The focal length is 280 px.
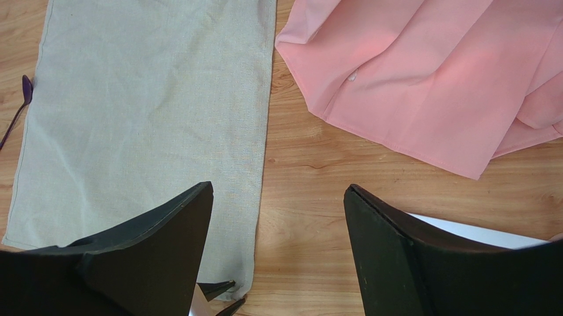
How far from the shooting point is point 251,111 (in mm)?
387

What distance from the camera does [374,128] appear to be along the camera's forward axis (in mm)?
329

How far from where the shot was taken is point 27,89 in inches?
21.04

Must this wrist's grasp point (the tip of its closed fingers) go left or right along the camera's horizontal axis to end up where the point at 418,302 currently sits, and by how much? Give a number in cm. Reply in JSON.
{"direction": "right", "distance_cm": 3.6}

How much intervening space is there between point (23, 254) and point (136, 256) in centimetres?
3.1

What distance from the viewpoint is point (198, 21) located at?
1.426ft

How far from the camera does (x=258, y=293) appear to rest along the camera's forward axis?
1.153ft

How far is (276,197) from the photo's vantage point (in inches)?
14.20

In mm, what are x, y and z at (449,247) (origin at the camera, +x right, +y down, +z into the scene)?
(41, 22, 67)

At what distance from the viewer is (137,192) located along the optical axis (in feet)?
1.410

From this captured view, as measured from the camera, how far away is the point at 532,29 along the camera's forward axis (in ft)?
0.810

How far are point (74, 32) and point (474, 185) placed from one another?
684 mm

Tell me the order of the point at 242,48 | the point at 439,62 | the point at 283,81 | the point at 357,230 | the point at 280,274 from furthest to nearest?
the point at 242,48
the point at 283,81
the point at 280,274
the point at 439,62
the point at 357,230

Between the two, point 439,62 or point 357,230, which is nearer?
point 357,230

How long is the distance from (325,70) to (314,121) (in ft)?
0.207

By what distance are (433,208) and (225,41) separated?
35.0 cm

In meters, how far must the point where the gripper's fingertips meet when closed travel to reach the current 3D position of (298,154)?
0.211

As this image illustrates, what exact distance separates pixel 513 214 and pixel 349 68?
0.226 meters

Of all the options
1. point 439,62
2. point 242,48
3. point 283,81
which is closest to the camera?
point 439,62

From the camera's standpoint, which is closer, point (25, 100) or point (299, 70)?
point (299, 70)

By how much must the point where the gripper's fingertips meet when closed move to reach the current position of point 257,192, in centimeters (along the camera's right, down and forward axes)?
(-2.6, 2.9, 21.9)

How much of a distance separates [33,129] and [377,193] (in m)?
0.617

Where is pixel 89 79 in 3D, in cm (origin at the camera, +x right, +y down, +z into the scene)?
(-33.0, -13.6, 49.4)

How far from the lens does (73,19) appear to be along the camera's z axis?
534 mm

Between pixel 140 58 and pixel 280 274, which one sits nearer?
pixel 280 274

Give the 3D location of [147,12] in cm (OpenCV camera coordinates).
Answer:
(-22.1, -24.6, 47.5)

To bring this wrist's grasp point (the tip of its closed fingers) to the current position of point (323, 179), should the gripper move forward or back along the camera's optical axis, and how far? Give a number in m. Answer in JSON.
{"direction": "forward", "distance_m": 0.195}
